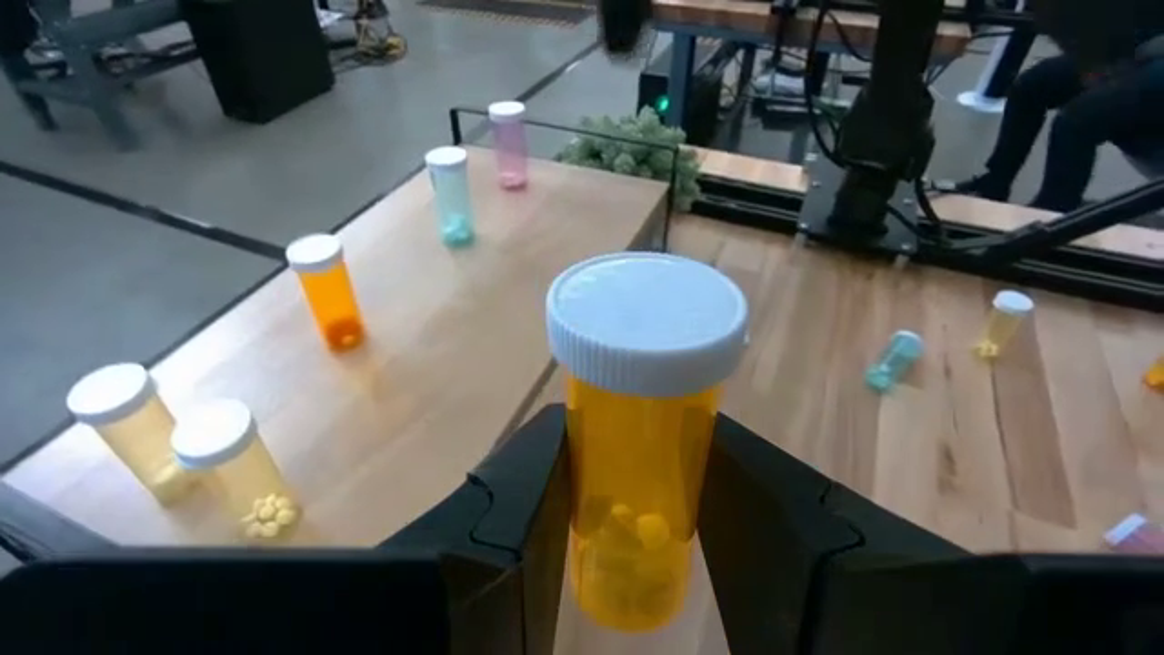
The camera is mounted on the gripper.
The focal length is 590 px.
[request] To drag a cursor across this photo from the white cap at (644, 308) to the orange-yellow medicine bottle at (317, 248), which way would you move the mouse, left or right?
[reply] left
[request] With +z pointing forward from the camera, does the white cap at (644, 308) have the greater z coordinate compared with the orange-yellow medicine bottle at (317, 248)?
[reply] no
[request] Suppose the image were accidentally flipped horizontally. Would the orange-yellow medicine bottle at (317, 248) then show up to the left or right of the white cap at (644, 308)?
[reply] right
